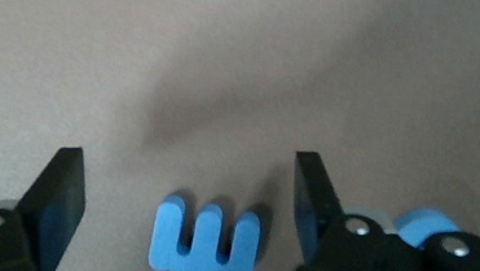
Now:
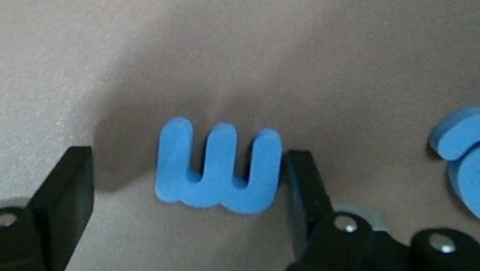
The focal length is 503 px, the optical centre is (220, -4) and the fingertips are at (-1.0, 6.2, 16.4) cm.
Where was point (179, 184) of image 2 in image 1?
[169, 256]
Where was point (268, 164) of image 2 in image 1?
[247, 243]
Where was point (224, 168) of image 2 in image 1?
[210, 245]
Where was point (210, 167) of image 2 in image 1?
[197, 243]
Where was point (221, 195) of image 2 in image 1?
[206, 268]
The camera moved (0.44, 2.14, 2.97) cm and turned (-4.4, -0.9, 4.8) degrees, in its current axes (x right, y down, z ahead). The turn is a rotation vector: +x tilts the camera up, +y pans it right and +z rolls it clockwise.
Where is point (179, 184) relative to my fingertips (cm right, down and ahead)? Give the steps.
Same point in image 1: (169, 256)
Lens distortion: small, but there's too little parallax to triangulate reliably
Depth ≈ 14.9 cm
Right of the camera = (x - centre x) * depth / focal length = (179 - 220) * 14.9 / 503 = -1.2 cm
Down from the camera = (y - centre y) * depth / focal length = (184 - (-4)) * 14.9 / 503 = 5.6 cm
From the fingertips = (right, down, depth) - fingertips = (-1.2, 5.6, 14.9) - (-1.0, 6.2, 16.4) = (-0.2, -0.6, -1.5) cm
Between the fingers? yes
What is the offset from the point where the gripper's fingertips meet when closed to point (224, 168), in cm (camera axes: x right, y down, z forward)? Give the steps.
Same point in image 1: (210, 245)
Lens distortion: small, but there's too little parallax to triangulate reliably
Depth ≈ 14.8 cm
Right of the camera = (x - centre x) * depth / focal length = (224 - 220) * 14.8 / 503 = 0.1 cm
Down from the camera = (y - centre y) * depth / focal length = (168 - (-4)) * 14.8 / 503 = 5.1 cm
From the fingertips = (right, down, depth) - fingertips = (0.1, 5.1, 14.8) - (-1.0, 6.2, 16.4) = (1.1, -1.1, -1.6) cm
Between the fingers? maybe
